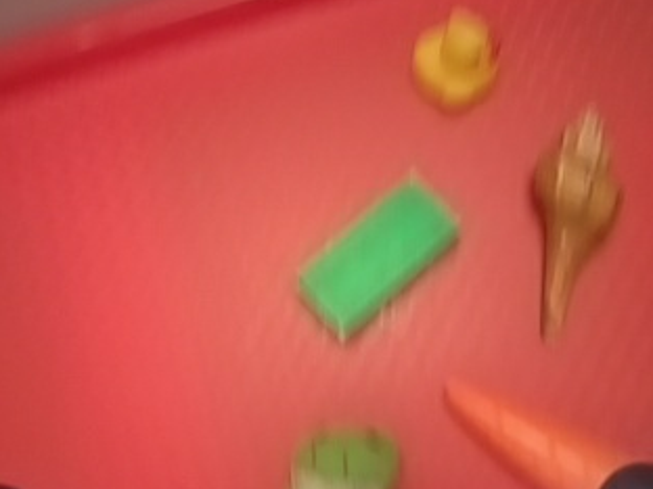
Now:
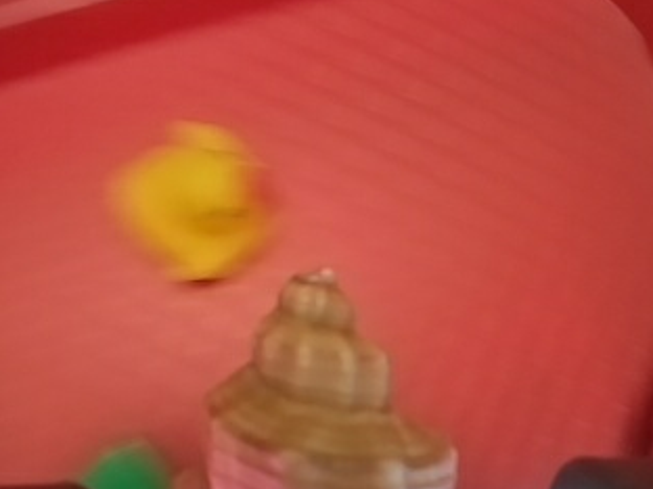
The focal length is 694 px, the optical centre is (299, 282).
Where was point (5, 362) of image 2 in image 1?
[339, 149]
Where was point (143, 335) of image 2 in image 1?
[417, 138]
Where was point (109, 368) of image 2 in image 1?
[397, 155]
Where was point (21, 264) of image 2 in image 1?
[349, 97]
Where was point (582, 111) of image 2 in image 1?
out of view
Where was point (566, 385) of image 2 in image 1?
out of view
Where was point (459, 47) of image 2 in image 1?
out of view
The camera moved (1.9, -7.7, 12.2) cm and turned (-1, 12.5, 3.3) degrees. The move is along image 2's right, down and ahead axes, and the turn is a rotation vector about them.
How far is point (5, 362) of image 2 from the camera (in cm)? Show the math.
Same point in image 1: (339, 149)
Lens distortion: small
Without the rotation = (339, 149) rotated by (1, -12.5, -3.3) degrees = (178, 137)
Shift in y = 137 - 362 = -225 px
Pixels from centre = 137 - 282 = -145 px
Depth = (focal length · move down - pixels from centre · move ahead) / shift = (694 · (-7.7) - (-145) · 12.2) / (-225) = (-5343.8 - (-1769)) / (-225) = -3574.8 / (-225) = 15.9 cm
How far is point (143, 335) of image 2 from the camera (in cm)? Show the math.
Same point in image 1: (417, 138)
Lens distortion: small
Without the rotation = (417, 138) rotated by (1, -12.5, -3.3) degrees = (256, 125)
Shift in y = 125 - 335 = -210 px
Pixels from centre = 125 - 282 = -157 px
Depth = (focal length · move down - pixels from centre · move ahead) / shift = (694 · (-7.7) - (-157) · 12.2) / (-210) = (-5343.8 - (-1915.4)) / (-210) = -3428.4 / (-210) = 16.3 cm
